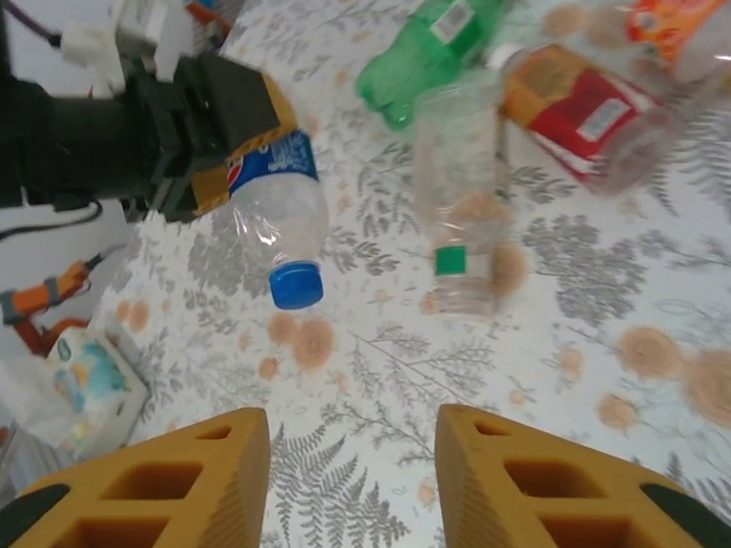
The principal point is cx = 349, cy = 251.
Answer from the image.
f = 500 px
### Find the displacement vector from the gripper fingertips to the blue label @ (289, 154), in cm, with components along the camera axes, x right, y down, z forward.
(-3.8, -9.3, 21.1)

